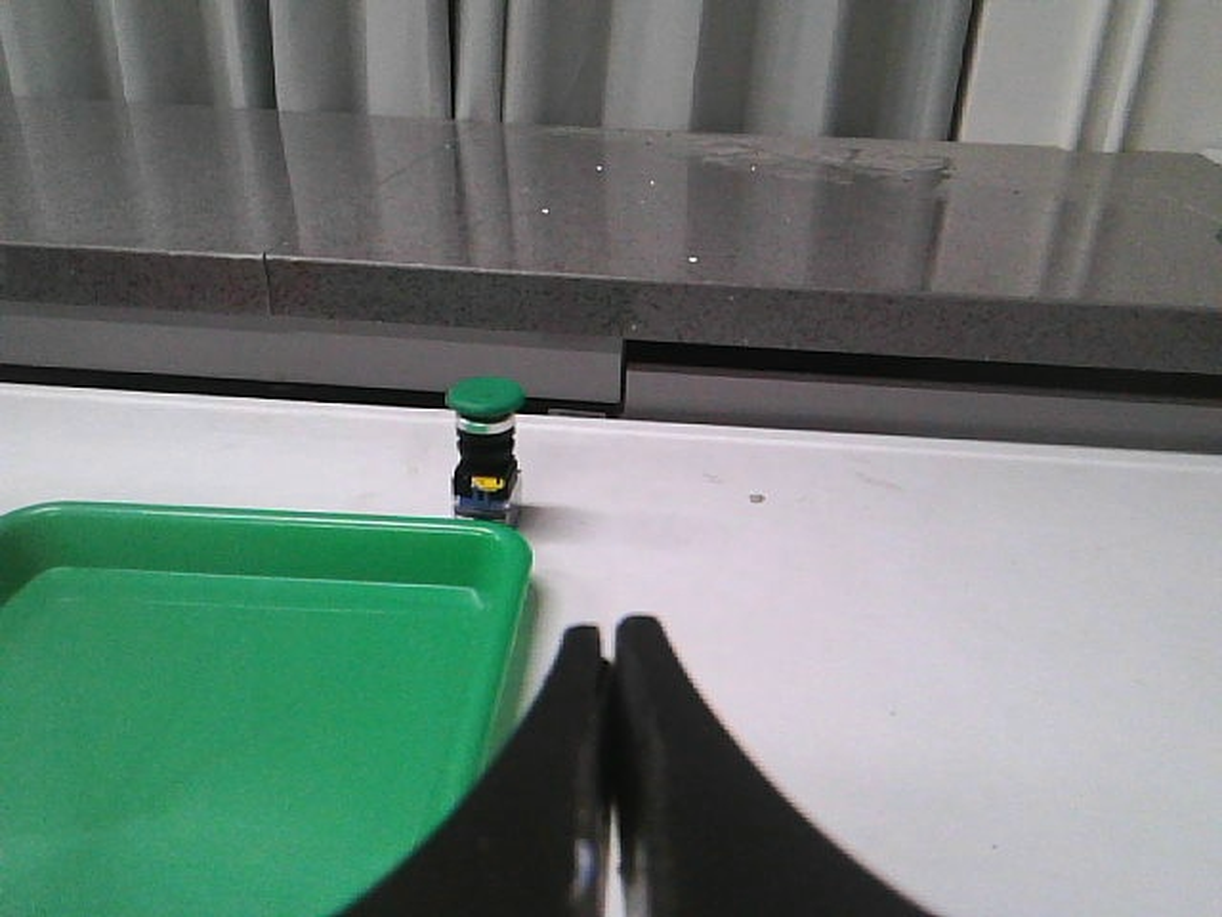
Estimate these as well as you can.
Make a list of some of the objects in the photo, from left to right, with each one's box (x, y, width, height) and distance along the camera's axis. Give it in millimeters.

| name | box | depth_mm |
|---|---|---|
| green plastic tray | [0, 502, 531, 415] | 374 |
| small bottle with green cap | [447, 376, 78, 149] | 467 |

